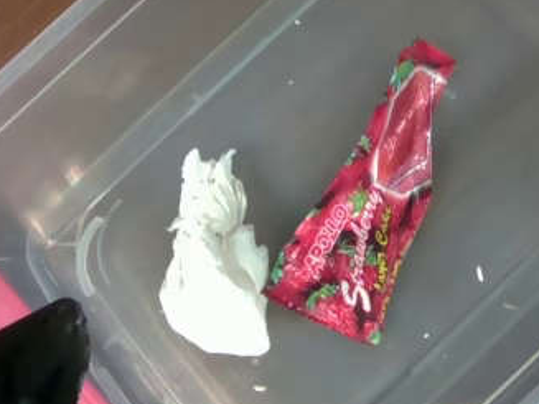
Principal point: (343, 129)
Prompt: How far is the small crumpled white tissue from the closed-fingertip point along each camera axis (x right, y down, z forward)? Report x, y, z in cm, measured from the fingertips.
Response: [-5.5, 2.4, 13.3]

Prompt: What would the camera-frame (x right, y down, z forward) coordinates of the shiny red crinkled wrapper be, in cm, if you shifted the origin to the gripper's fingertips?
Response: [1.4, 0.8, 15.2]

